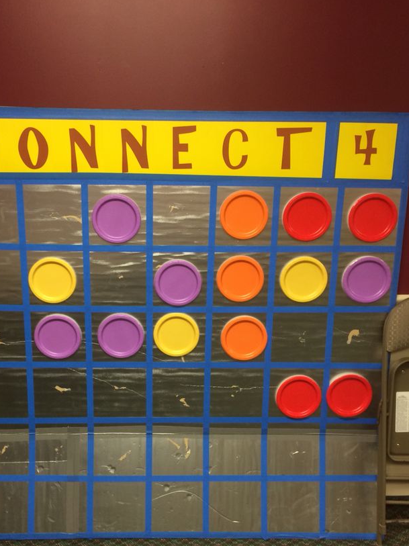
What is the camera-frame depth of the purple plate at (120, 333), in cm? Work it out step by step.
Opposite edges: (97, 335), (144, 335)
Real size across the view ≈ 20.1 cm
Apparent size = 144 − 97 = 47 px
Focal length ≈ 460 px
Depth = focal length × real size / apparent size = 460 × 20.1 / 47 = 196.7 cm
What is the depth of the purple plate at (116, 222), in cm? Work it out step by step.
Opposite edges: (116, 194), (116, 244)
Real size across the view ≈ 20.1 cm
Apparent size = 244 − 194 = 50 px
Depth = focal length × real size / apparent size = 460 × 20.1 / 50 = 184.9 cm
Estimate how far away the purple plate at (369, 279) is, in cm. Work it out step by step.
Opposite edges: (341, 280), (391, 279)
Real size across the view ≈ 20.9 cm
Apparent size = √((391 − 341)² + (280 − 279)²) = 50 px
Depth = focal length × real size / apparent size = 460 × 20.9 / 50 = 192.3 cm
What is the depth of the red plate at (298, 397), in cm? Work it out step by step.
Opposite edges: (275, 397), (321, 397)
Real size across the view ≈ 20.1 cm
Apparent size = 321 − 275 = 46 px
Depth = focal length × real size / apparent size = 460 × 20.1 / 46 = 201.0 cm
